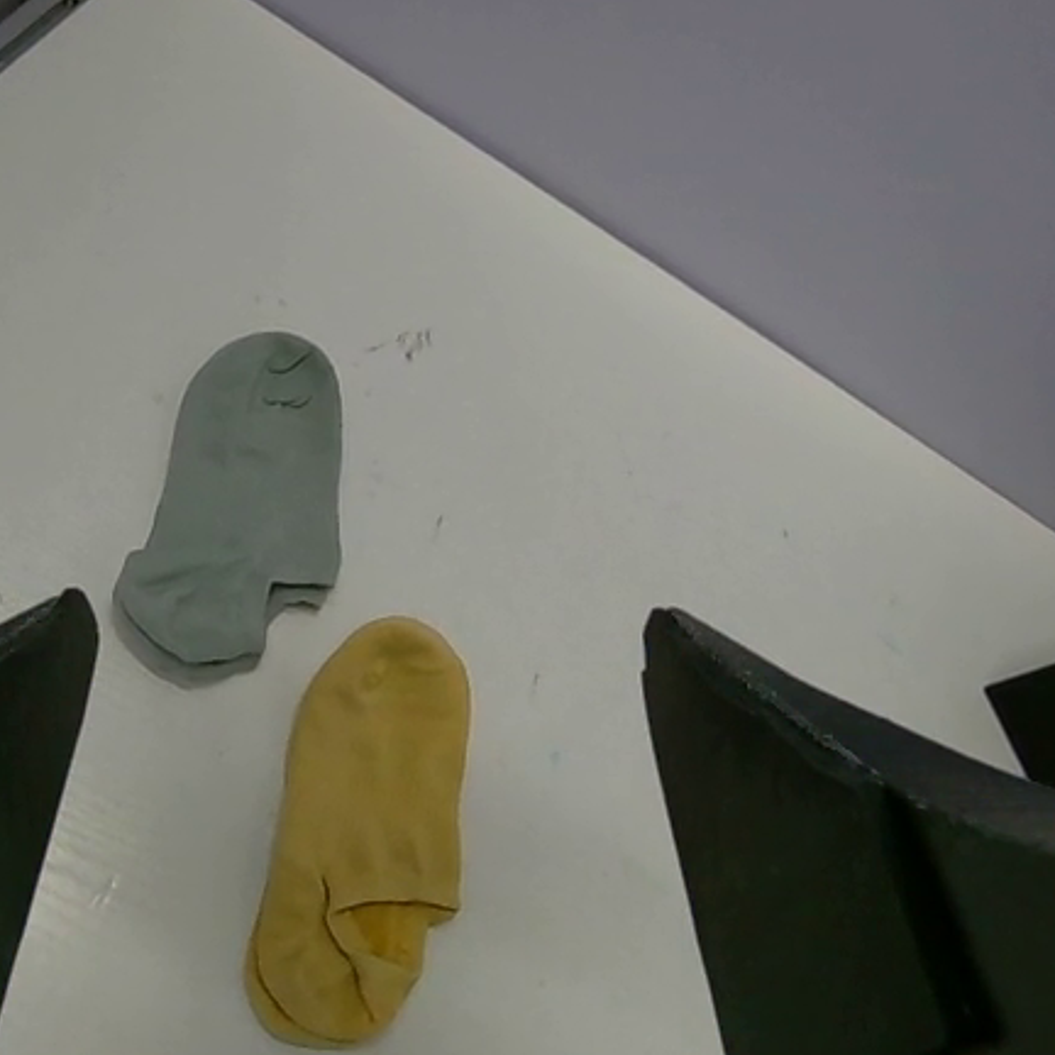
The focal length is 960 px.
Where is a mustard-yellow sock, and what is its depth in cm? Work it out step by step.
Location: (360, 826)
Opposite edges: (330, 1046), (414, 622)
Size in the image = √((414 - 330)² + (1046 - 622)²) = 432 px
True size ≈ 15.7 cm
Depth = focal length · true size / size in the image = 960 · 15.7 / 432 = 34.9 cm
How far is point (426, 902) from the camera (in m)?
0.36
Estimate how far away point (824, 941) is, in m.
0.09
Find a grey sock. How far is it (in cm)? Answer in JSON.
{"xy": [238, 521], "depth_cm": 40.5}
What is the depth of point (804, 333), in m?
0.62
